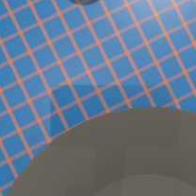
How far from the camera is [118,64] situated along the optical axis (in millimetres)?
165

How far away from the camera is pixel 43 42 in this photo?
0.164 metres

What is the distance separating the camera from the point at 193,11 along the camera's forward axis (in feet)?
0.546

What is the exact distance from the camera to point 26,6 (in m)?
0.164

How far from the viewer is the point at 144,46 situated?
0.165 meters

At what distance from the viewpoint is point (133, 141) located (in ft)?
0.502

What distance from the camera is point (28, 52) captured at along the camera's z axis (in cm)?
16.4

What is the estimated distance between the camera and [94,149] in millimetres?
152

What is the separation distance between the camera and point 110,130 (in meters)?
0.151
